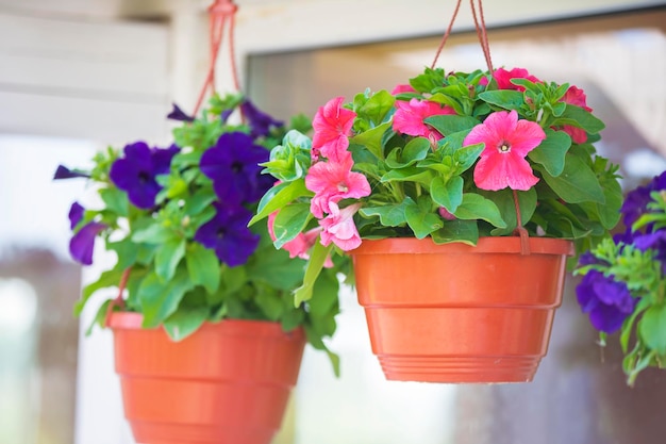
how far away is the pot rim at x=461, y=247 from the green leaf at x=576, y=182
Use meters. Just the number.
0.13
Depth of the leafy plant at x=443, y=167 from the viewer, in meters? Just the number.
1.42
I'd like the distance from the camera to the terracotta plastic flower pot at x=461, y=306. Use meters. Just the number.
1.47
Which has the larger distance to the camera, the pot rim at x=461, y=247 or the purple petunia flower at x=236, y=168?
purple petunia flower
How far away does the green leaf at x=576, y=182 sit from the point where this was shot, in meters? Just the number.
1.48
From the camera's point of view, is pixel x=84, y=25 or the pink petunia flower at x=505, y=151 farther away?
pixel x=84, y=25
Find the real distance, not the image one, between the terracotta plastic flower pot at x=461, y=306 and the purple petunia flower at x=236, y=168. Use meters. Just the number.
0.38
